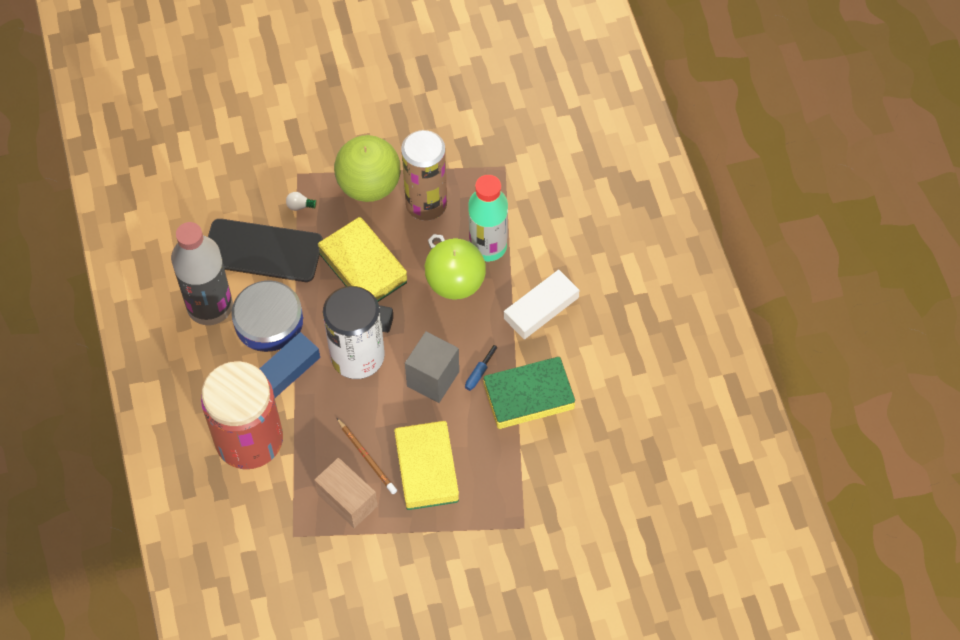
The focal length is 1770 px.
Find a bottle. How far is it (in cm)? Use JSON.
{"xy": [201, 276], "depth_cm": 207.7}
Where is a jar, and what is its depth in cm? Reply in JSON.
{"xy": [242, 415], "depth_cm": 197.8}
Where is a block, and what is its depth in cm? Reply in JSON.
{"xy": [432, 367], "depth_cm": 208.3}
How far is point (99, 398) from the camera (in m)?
3.07
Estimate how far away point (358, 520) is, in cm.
205.2
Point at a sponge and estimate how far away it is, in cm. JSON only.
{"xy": [529, 392], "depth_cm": 211.3}
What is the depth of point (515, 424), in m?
2.12
